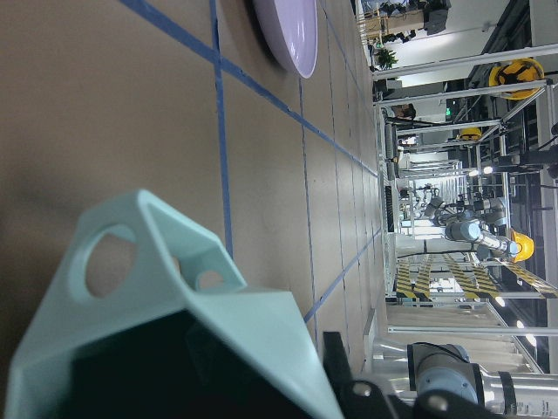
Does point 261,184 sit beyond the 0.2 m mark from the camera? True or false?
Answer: True.
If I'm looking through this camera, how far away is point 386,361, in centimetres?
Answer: From the viewpoint of this photo, point 386,361 is 104.0 cm away.
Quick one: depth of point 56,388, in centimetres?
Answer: Point 56,388 appears at a camera distance of 9.4 cm.
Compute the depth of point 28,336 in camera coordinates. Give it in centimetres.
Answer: The distance between the lens and point 28,336 is 9.6 cm.
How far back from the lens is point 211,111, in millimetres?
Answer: Point 211,111 has a depth from the camera of 271 mm.
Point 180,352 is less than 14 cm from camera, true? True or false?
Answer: True.
